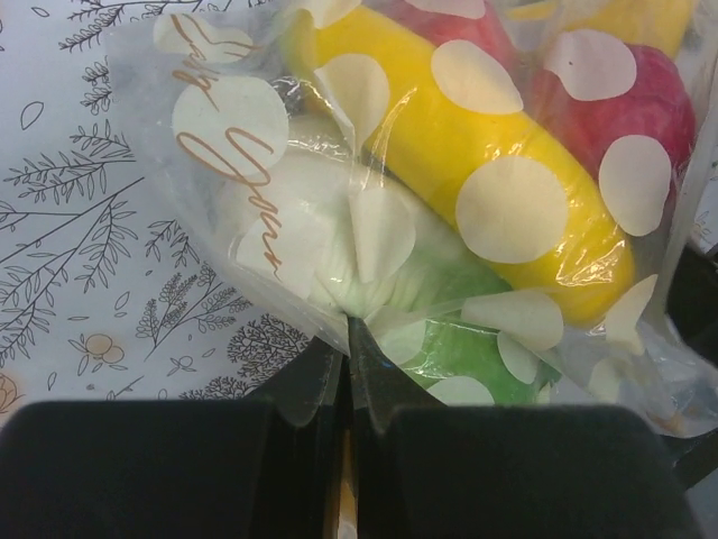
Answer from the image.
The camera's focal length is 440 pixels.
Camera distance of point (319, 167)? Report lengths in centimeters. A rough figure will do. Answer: Roughly 14 centimeters
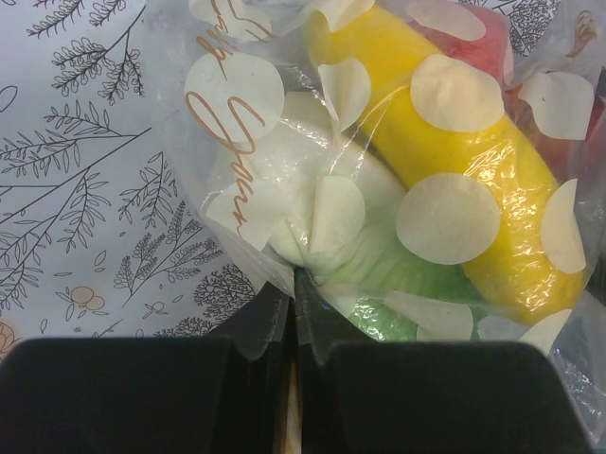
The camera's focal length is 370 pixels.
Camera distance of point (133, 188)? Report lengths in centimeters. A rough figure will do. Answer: Roughly 17 centimeters
